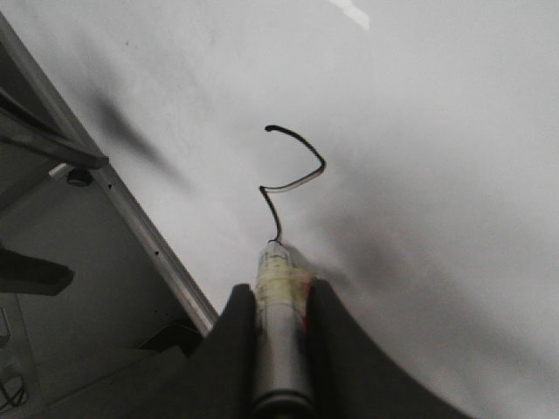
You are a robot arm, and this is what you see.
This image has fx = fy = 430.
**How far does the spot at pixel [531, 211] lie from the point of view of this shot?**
Its depth is about 0.145 meters.

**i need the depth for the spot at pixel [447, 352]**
Approximately 0.174 meters.

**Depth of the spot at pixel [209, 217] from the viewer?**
About 0.247 meters from the camera.

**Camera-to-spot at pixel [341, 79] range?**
I'd estimate 0.180 meters.

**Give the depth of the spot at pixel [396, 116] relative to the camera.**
Maybe 0.168 meters.

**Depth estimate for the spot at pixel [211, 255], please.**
I'd estimate 0.252 meters.

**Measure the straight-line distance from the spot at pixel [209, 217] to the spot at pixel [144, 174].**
0.063 meters

